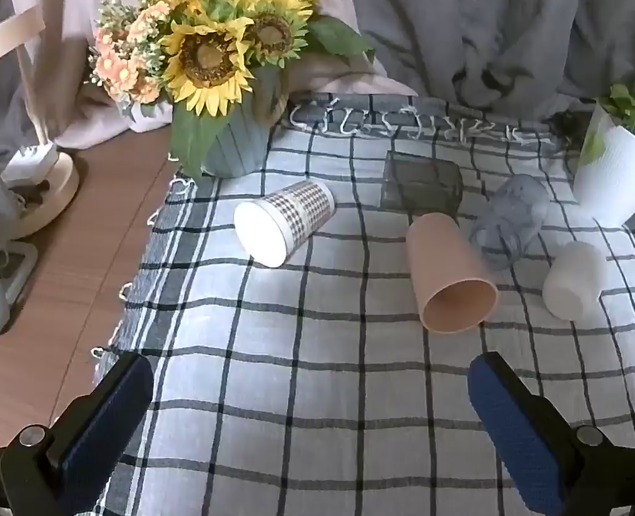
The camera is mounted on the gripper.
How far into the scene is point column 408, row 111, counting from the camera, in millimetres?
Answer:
That's 551mm.
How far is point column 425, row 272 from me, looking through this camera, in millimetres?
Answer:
335mm.
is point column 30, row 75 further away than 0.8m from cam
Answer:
No.
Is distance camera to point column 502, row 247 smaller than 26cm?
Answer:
No.
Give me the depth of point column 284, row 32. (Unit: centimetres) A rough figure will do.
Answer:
About 32cm.
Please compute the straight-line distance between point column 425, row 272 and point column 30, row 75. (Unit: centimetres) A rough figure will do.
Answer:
Straight line: 66cm.
